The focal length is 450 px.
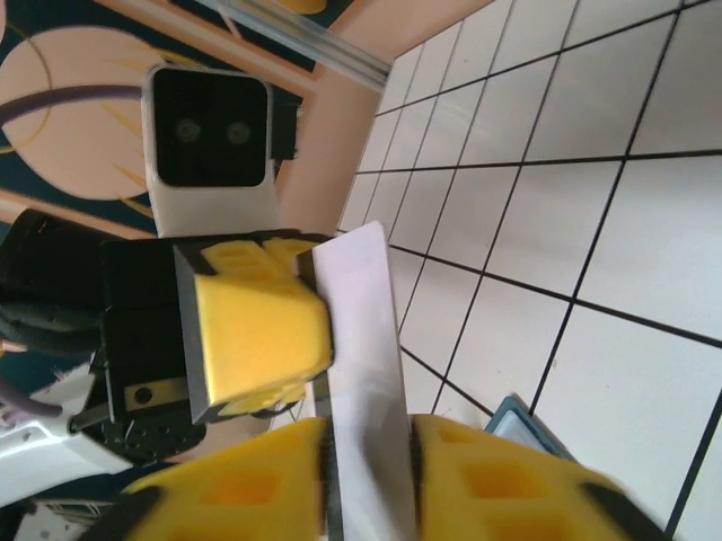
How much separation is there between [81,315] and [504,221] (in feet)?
1.037

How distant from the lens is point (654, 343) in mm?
243

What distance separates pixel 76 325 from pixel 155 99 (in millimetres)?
125

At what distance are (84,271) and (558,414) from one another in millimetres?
284

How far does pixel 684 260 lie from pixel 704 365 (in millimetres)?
57

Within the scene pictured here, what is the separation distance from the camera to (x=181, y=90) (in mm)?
155

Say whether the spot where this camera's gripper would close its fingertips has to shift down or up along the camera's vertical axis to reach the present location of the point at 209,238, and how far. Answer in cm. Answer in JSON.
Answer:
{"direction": "up", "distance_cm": 4.8}

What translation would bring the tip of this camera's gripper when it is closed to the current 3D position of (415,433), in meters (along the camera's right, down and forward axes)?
(0.009, -0.003, -0.004)

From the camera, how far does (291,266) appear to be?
12.6cm

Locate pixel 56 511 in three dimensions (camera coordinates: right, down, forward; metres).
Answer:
(-0.472, 0.367, 0.686)

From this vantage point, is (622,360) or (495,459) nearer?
(495,459)

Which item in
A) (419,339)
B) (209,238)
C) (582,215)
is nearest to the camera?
(209,238)

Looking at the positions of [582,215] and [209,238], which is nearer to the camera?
[209,238]

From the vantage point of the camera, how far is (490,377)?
1.139 ft

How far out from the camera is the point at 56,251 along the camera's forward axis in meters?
0.205

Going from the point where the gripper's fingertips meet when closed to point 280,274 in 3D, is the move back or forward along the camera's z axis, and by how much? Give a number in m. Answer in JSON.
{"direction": "forward", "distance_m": 0.028}

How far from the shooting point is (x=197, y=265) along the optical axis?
4.84 inches

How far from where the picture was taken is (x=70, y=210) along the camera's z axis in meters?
0.688

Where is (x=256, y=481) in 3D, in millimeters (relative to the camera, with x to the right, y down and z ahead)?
(-16, 32, 68)

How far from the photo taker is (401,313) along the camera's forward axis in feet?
1.626

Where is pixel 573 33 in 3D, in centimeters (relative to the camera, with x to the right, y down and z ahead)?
(17.8, -20.2, 36.8)

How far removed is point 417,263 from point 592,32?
0.259m

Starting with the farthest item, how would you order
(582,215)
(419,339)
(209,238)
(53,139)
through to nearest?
(53,139), (419,339), (582,215), (209,238)

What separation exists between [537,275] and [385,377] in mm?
273

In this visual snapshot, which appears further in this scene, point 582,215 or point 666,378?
point 582,215

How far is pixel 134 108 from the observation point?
69.5cm

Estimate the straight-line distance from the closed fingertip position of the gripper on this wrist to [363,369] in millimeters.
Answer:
15
